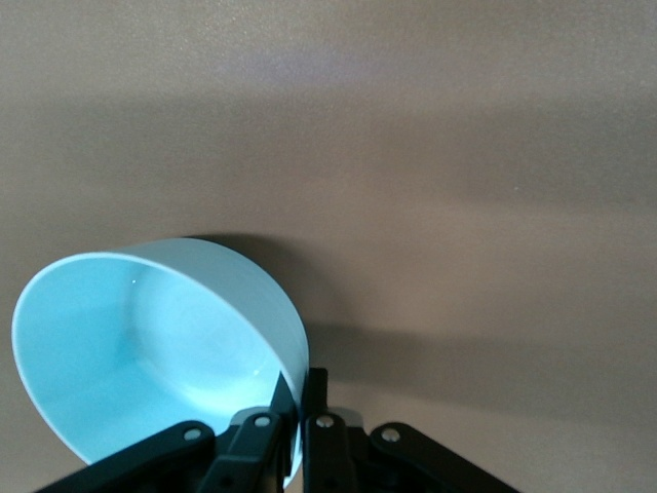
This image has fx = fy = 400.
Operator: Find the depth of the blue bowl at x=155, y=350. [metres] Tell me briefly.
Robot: I'd estimate 0.192m.
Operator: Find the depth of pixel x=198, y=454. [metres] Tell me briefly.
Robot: I'd estimate 0.106m.
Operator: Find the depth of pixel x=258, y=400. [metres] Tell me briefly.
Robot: I'd estimate 0.189m.
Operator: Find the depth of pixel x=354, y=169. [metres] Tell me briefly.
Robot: I'd estimate 0.142m.
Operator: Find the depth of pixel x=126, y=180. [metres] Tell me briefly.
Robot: I'd estimate 0.164m.
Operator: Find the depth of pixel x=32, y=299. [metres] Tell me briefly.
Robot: I'd estimate 0.141m.
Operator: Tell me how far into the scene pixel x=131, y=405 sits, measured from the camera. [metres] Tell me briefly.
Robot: Depth: 0.182m.
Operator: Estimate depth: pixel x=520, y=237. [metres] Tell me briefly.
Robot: The depth is 0.138m.
